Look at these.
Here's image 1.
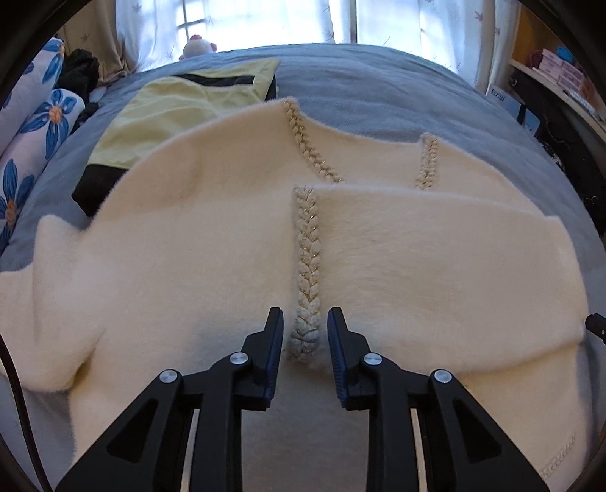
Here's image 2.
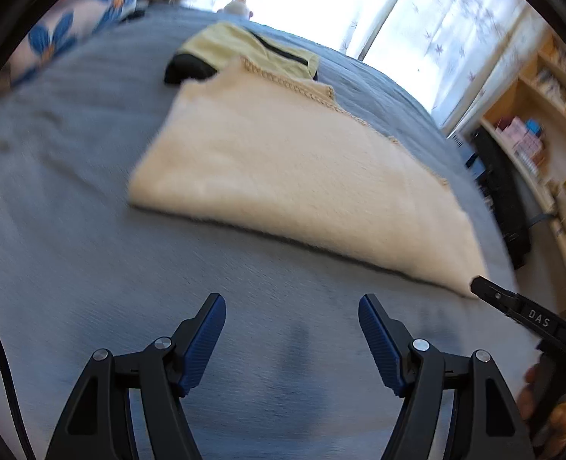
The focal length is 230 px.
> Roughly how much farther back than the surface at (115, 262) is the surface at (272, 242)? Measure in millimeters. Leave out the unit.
66
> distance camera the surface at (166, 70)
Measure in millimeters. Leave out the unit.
282
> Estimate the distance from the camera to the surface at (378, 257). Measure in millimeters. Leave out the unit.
230
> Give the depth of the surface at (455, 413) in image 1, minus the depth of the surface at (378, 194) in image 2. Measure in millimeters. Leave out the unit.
-220
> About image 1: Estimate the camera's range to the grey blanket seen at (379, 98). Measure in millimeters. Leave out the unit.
337
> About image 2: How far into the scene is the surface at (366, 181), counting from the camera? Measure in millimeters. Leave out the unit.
276
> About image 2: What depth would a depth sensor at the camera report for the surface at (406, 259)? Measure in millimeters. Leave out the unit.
242
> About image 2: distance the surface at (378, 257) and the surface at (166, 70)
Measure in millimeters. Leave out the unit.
418
